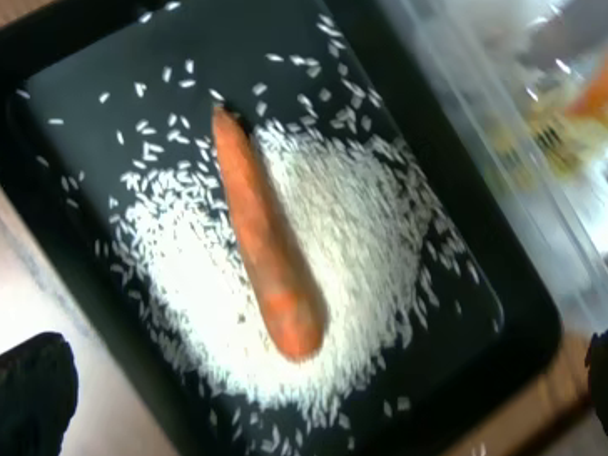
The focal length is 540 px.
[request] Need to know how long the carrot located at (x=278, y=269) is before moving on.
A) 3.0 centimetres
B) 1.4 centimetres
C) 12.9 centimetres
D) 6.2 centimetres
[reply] C
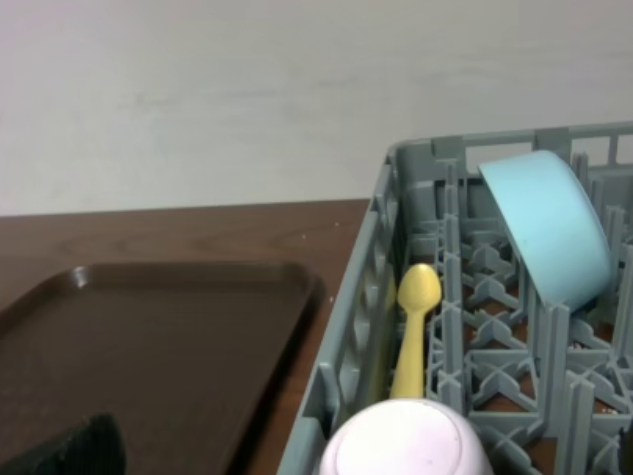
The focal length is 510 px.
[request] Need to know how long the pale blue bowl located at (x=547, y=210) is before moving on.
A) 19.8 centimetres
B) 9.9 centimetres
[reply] B
